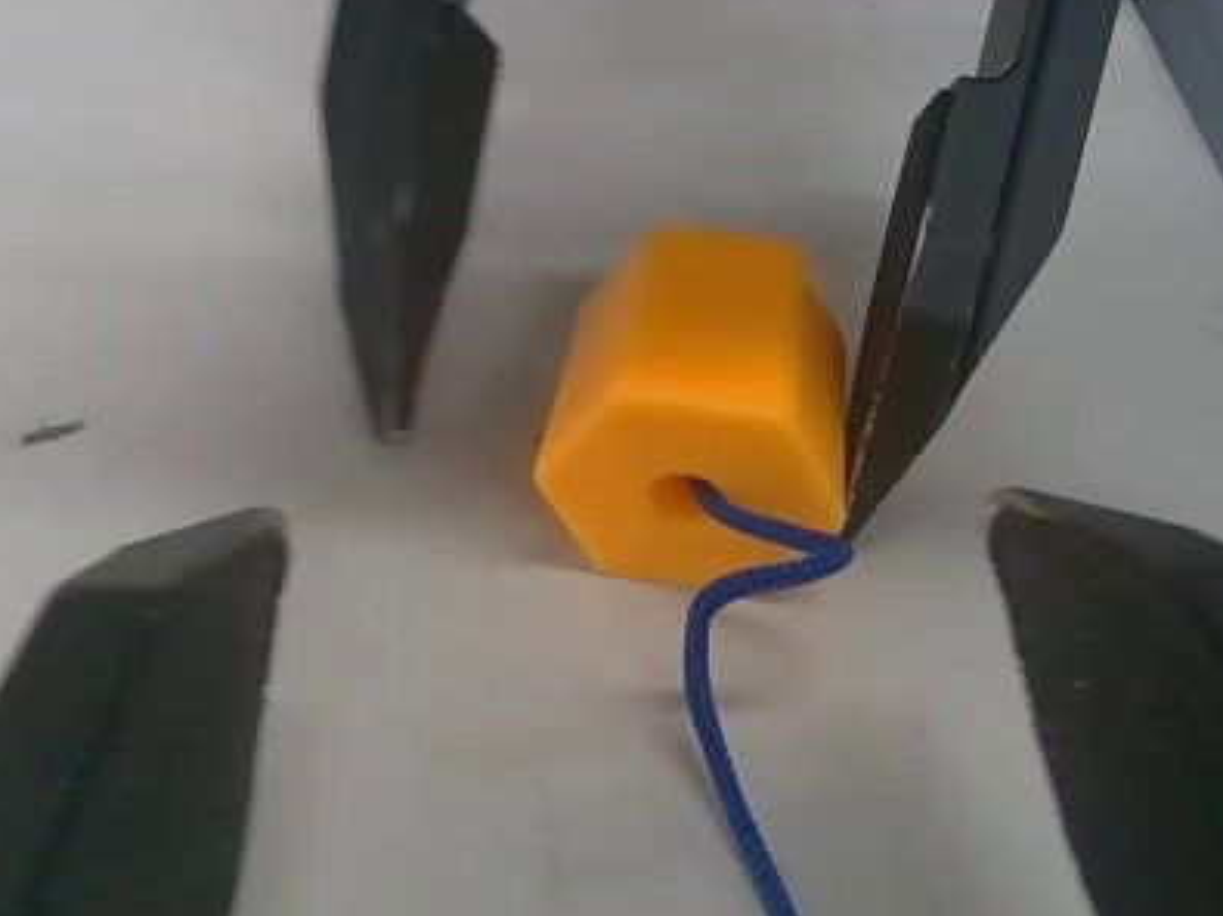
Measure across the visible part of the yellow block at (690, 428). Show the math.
True size: about 4.0 cm
Edges: (690, 230), (690, 583)
Size in the image = 583 - 230 = 353 px
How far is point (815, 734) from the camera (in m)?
0.13
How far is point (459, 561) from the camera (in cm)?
14.3
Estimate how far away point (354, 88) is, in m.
0.14
